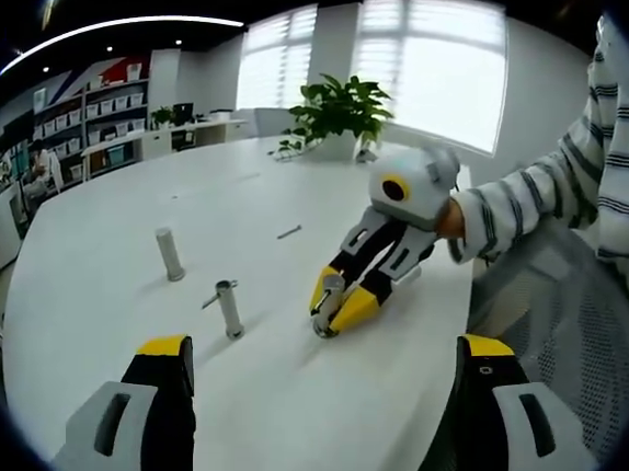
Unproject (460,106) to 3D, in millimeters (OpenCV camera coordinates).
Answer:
(1461, -1311, 1745)

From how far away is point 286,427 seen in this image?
130mm

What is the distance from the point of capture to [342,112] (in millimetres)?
811

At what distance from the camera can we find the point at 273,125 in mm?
1394

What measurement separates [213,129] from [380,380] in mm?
3655

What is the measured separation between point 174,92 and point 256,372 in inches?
228.88

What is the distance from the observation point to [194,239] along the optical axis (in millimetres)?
330

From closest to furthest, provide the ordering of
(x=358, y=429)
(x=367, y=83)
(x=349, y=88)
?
(x=358, y=429), (x=367, y=83), (x=349, y=88)

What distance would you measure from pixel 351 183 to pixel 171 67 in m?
5.600

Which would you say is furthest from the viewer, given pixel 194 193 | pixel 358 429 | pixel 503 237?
pixel 194 193

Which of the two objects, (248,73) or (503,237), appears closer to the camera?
(503,237)

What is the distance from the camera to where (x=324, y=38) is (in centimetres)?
222.8

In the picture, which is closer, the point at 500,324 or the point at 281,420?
the point at 281,420

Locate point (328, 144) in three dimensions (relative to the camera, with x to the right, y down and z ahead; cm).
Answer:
(5.5, -37.9, 91.2)

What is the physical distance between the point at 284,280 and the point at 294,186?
1.098 ft

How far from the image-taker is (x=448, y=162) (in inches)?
6.66

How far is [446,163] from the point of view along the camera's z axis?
170 millimetres

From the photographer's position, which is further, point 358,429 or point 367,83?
point 367,83

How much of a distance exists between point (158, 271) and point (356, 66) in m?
2.914

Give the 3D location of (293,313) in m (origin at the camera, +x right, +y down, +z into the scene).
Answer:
(-0.023, 0.082, 0.233)

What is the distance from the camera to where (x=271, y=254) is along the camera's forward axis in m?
0.319

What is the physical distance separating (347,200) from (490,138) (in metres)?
2.228

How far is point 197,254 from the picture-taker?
0.982ft
